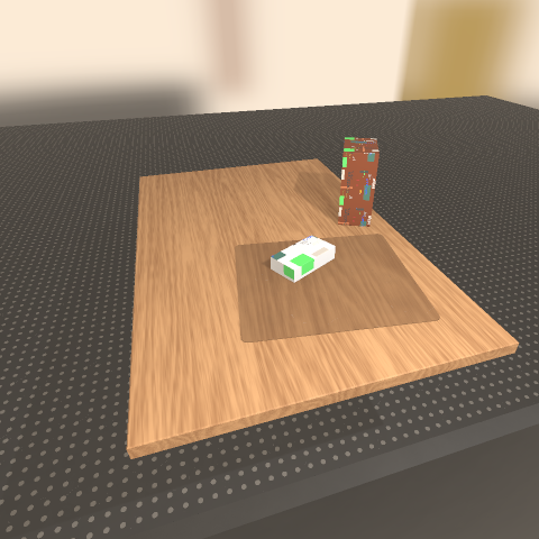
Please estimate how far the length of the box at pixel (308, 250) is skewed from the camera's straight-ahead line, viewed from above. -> 49 deg
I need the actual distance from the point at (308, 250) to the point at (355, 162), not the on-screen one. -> 258 mm
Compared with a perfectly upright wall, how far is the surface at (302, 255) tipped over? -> 90 deg
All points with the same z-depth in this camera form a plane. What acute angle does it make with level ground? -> 55 deg
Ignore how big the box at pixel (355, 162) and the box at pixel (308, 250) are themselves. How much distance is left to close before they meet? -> 139 mm
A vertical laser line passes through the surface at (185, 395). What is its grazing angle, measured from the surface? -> 90 deg
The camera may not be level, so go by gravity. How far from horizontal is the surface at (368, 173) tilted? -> 90 deg
